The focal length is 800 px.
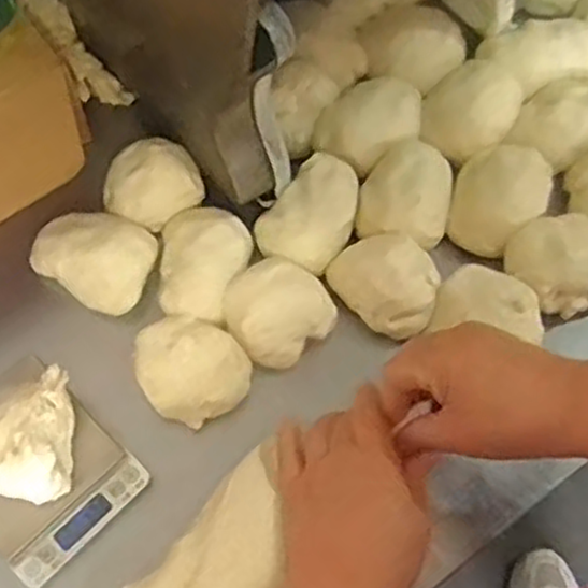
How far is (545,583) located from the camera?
1.243m

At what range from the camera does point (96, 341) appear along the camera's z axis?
1.904 ft

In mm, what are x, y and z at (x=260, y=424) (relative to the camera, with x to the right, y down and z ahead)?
(-24, 90, 540)

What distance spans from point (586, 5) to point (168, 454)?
46.4cm

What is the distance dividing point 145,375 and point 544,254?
11.12 inches

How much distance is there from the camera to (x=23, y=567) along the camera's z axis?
487mm

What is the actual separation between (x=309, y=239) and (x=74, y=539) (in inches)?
10.07

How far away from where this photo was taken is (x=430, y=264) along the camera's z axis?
56.3 cm

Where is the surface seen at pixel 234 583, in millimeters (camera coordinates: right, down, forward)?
(-34, 163, 438)

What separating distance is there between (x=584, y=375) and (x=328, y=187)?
0.773 feet

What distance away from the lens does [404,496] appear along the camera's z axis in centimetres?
44.2

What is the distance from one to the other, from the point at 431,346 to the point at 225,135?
0.192m

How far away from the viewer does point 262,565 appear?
17.37 inches

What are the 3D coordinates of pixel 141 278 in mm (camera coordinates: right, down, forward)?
(-107, -9, 553)

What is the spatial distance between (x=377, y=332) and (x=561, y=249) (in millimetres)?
135

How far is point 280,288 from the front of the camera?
537mm

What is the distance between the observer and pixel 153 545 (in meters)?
0.506

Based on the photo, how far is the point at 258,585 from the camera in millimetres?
437
